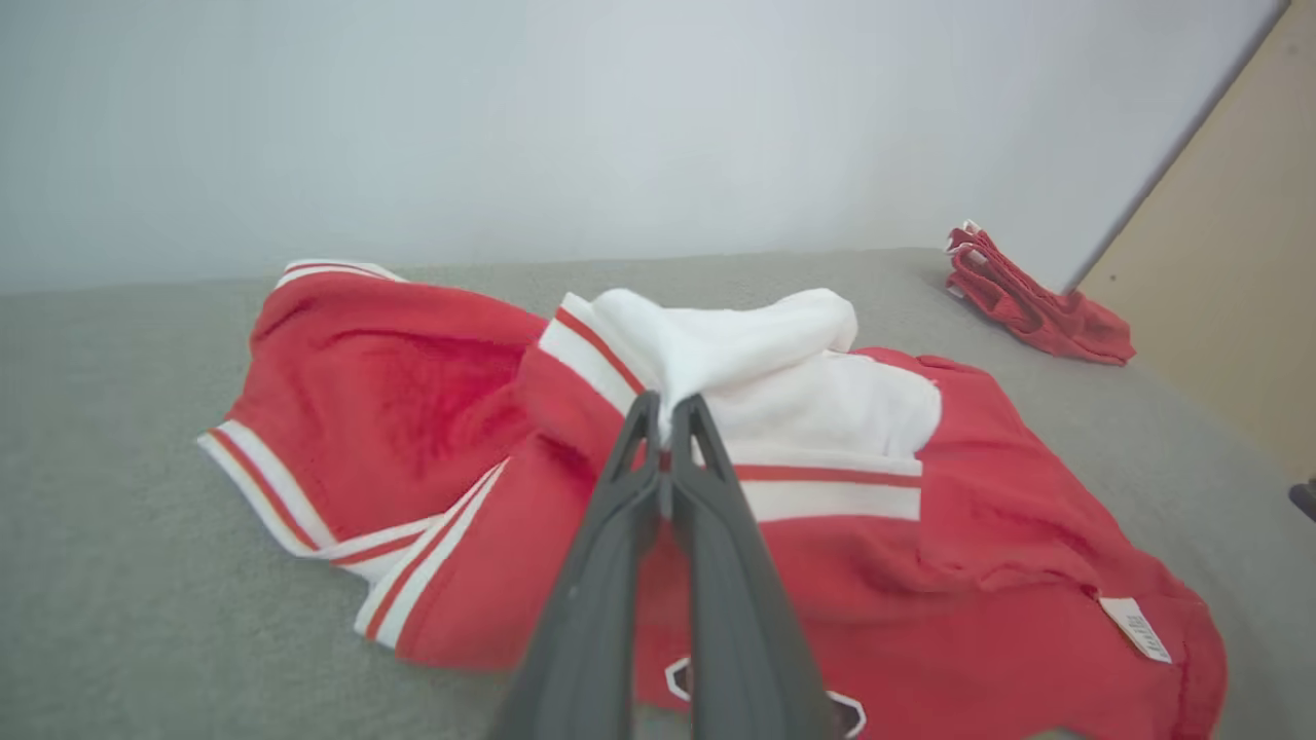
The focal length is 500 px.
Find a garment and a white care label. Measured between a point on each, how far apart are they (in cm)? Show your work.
Garment: at (1066, 325), depth ≈ 41.4 cm
White care label: at (1122, 607), depth ≈ 22.6 cm
Difference in the image plane ≈ 19.3 cm
Depth difference = 41.4 − 22.6 = 18.8 cm
Total distance = √(difference in the image plane² + depth difference²) = √(19.3² + 18.8²) = 26.9 cm
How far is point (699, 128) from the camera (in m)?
0.527
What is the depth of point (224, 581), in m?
0.161
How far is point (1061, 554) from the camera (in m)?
0.222
